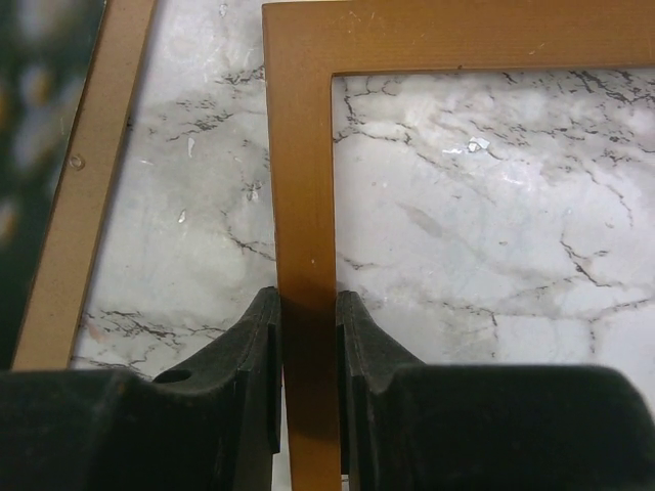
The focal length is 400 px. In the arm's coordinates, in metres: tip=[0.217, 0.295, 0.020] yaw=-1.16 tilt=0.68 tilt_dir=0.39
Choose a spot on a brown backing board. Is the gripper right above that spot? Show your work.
Brown backing board: pixel (55, 304)
Going straight down, the gripper lands at: (313, 300)
Gap right in the picture: about -0.098 m
Gap up in the picture: about -0.001 m
Picture right, in the arm's axes = (cos(yaw), sin(yaw)) = (cos(-1.16), sin(-1.16)) = (0.399, -0.917)
Picture up, in the arm's axes = (-sin(yaw), cos(yaw)) = (0.917, 0.399)
Move = gap right * picture right + gap up * picture up = -0.098 * (0.399, -0.917) + (-0.001) * (0.917, 0.399) = (-0.040, 0.089) m
New position = tip + move = (0.217, 0.295) + (-0.040, 0.089) = (0.177, 0.384) m
Length of the move = sqrt((-0.040)^2 + 0.089^2) = 0.098 m
Lined up (within 0.02 m)? 0.098 >= 0.02, so no
